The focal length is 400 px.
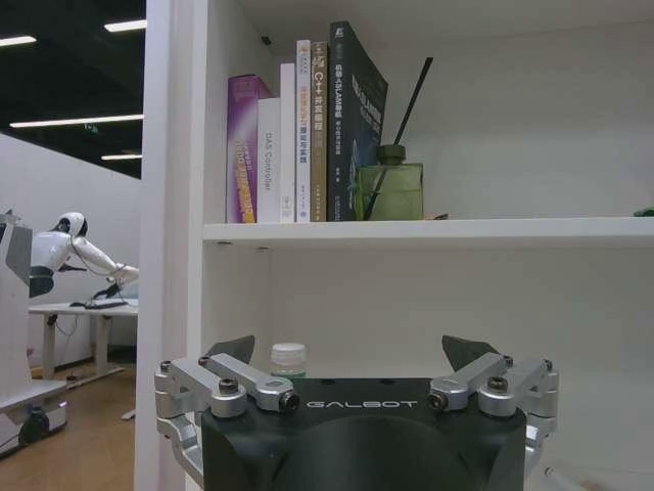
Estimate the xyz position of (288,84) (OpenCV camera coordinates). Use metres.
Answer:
(-0.049, -0.210, 0.507)

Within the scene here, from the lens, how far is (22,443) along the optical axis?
2.233m

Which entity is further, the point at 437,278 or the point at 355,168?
the point at 437,278

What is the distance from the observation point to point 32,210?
3605mm

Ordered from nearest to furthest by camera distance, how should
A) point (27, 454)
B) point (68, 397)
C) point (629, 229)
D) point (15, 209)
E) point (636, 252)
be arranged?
point (629, 229) → point (636, 252) → point (27, 454) → point (68, 397) → point (15, 209)

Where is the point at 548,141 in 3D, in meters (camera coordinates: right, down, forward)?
(0.341, -0.168, 0.616)

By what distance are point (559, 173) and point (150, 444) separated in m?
0.830

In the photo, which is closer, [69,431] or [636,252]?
[636,252]

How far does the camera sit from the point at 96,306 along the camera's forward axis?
117.05 inches

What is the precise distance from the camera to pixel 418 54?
0.660m

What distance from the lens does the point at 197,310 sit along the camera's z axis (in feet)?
1.514

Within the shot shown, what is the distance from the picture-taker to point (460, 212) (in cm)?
63.8

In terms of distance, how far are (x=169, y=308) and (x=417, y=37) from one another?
636 millimetres

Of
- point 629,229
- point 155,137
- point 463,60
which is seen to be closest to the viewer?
point 629,229

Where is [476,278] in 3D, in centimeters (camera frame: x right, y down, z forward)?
(23.4, 4.4, 63.0)

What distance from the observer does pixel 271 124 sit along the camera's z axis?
51.6 centimetres

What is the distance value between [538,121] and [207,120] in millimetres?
493

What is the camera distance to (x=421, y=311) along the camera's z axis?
645mm

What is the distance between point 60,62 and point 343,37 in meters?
6.451

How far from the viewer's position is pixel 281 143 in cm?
50.7

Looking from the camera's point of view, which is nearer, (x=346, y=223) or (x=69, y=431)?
(x=346, y=223)

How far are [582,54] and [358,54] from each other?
1.187ft

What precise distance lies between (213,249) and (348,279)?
10.06 inches
